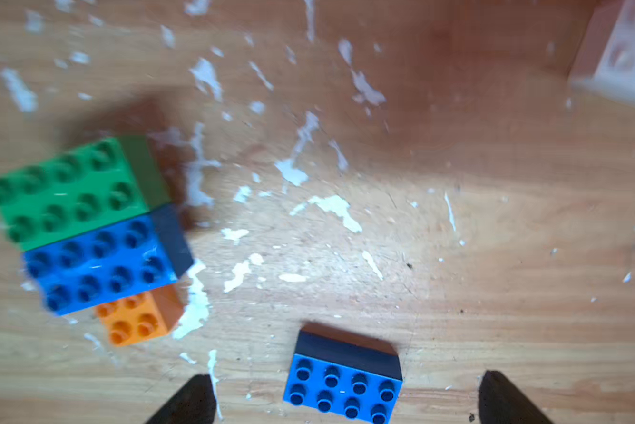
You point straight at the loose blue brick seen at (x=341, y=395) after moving 0.6 cm to the left and 8.4 cm down.
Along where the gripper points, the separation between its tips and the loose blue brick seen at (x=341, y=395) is 5.8 cm.
